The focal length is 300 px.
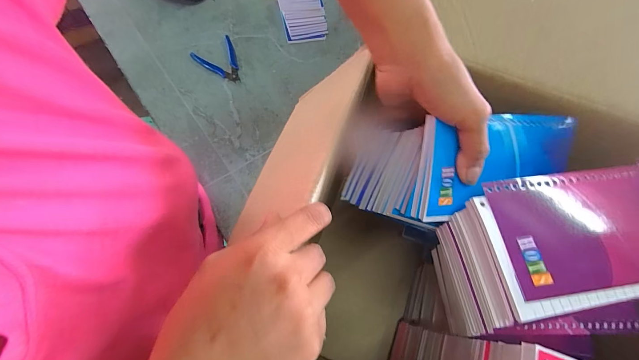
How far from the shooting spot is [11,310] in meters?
0.14

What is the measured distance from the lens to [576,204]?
8.32 inches

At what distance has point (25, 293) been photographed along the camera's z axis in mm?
148

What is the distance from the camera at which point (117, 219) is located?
18.5cm

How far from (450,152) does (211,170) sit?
0.42 metres

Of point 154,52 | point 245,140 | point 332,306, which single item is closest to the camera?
point 332,306

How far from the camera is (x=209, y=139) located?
0.56 metres

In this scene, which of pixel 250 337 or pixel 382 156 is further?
pixel 382 156

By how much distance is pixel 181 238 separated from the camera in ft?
0.77

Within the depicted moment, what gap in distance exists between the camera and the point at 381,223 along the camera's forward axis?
48.1cm

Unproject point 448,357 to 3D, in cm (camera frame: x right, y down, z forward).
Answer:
(11.4, 15.7, 25.9)

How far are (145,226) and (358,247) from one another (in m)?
0.33

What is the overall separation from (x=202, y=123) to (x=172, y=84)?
0.370 feet

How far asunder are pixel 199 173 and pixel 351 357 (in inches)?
14.78

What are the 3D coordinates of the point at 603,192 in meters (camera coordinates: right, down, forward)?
(0.208, 0.009, 0.214)

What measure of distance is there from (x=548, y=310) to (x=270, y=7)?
2.478ft

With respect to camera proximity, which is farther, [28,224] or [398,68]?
[398,68]

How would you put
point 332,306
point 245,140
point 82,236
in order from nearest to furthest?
point 82,236 < point 332,306 < point 245,140

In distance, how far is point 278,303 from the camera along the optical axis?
5.80 inches

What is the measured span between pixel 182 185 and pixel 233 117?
1.210ft

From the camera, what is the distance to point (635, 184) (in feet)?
0.70

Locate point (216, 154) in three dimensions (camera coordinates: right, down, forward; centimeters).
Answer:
(-18.5, -4.6, 54.9)

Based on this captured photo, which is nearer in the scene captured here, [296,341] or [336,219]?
[296,341]
